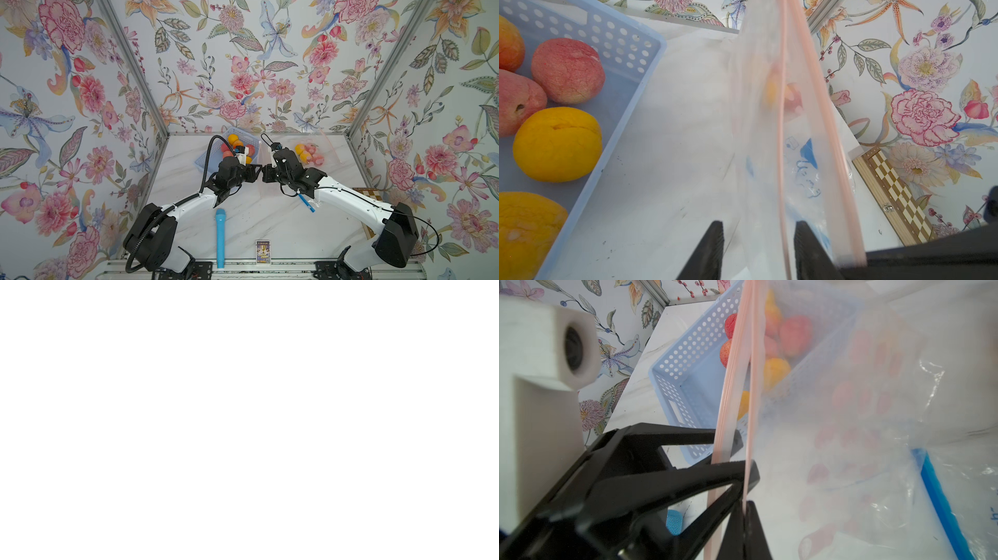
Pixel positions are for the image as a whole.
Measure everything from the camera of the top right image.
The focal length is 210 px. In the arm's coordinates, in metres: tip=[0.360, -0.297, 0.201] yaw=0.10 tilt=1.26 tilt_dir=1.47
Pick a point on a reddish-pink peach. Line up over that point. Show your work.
Reddish-pink peach: pixel (567, 71)
Going straight down, the gripper lands at: (660, 279)
Gap right in the picture ≈ -0.154 m
Gap up in the picture ≈ 0.153 m
Picture right, in the arm's axes = (cos(yaw), sin(yaw)) = (cos(0.10), sin(0.10)) = (0.995, 0.100)
Picture up, in the arm's axes = (-sin(yaw), cos(yaw)) = (-0.100, 0.995)
Move = gap right · picture right + gap up · picture up = -0.154 · (0.995, 0.100) + 0.153 · (-0.100, 0.995) = (-0.169, 0.137) m
Goal = tip + move = (0.360, -0.297) + (-0.169, 0.137) = (0.191, -0.160) m
Distance to move = √((-0.169)² + 0.137²) = 0.218 m
Already lined up (within 0.02 m)? 0.218 ≥ 0.02, so no
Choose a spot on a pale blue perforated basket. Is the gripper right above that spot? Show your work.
Pale blue perforated basket: pixel (618, 30)
Going straight down, the gripper lands at: (660, 279)
Gap right in the picture ≈ -0.137 m
Gap up in the picture ≈ 0.226 m
Picture right, in the arm's axes = (cos(yaw), sin(yaw)) = (cos(0.10), sin(0.10)) = (0.995, 0.100)
Picture up, in the arm's axes = (-sin(yaw), cos(yaw)) = (-0.100, 0.995)
Move = gap right · picture right + gap up · picture up = -0.137 · (0.995, 0.100) + 0.226 · (-0.100, 0.995) = (-0.159, 0.211) m
Goal = tip + move = (0.360, -0.297) + (-0.159, 0.211) = (0.201, -0.086) m
Distance to move = √((-0.159)² + 0.211²) = 0.264 m
Lined up (within 0.02 m)? 0.264 ≥ 0.02, so no
